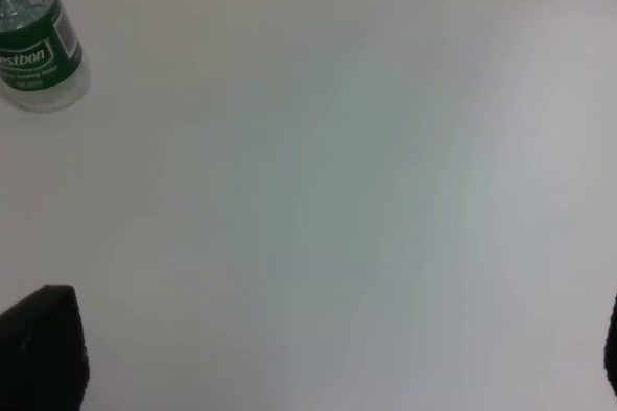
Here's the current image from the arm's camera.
Input: Should the end effector go left or right so it's aligned with the bottle located at (x=31, y=48)? Tell me briefly.
Output: Left!
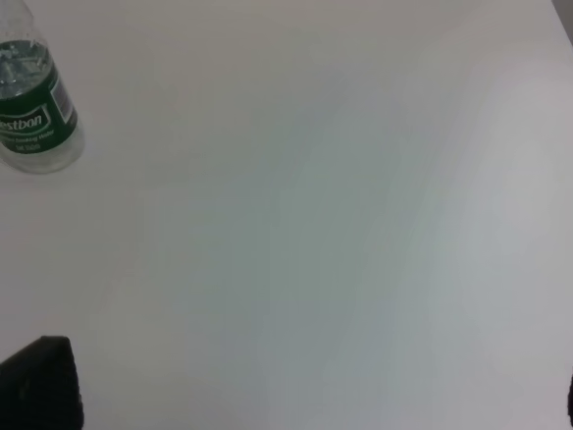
Input: Should the end effector go left or right so it's aligned with the bottle located at (x=34, y=118)? Tell me briefly.
Output: Left!
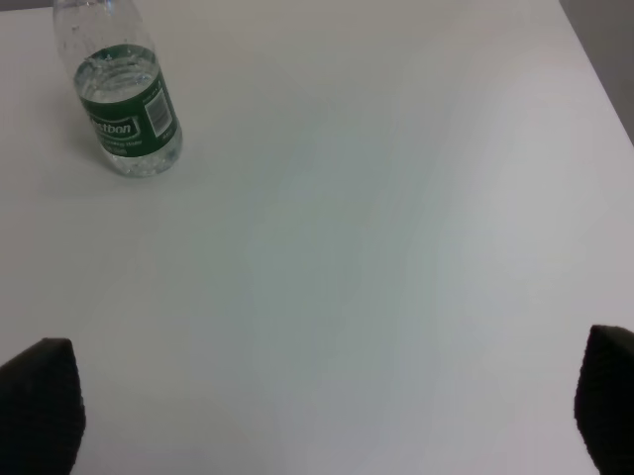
Input: Should the end effector go left or right so it's aligned with the bottle? Tell me briefly.
Output: Left!
